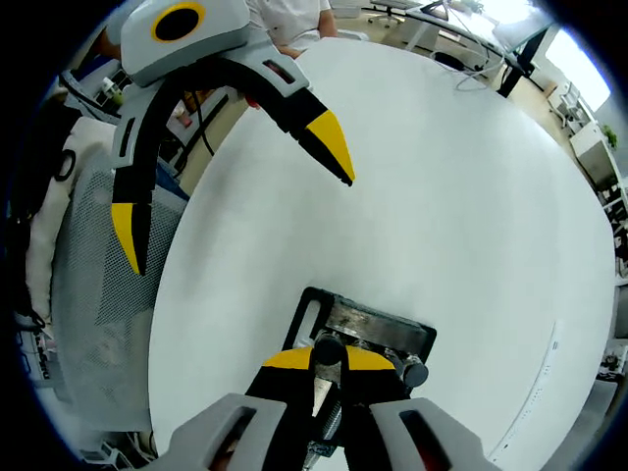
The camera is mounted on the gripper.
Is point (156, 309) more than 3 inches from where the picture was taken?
yep
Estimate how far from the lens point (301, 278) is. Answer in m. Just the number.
0.198
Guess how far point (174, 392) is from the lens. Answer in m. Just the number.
0.182
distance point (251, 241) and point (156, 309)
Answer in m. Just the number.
0.173
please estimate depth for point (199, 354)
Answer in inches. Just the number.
7.5
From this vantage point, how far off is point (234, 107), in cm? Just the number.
121.2
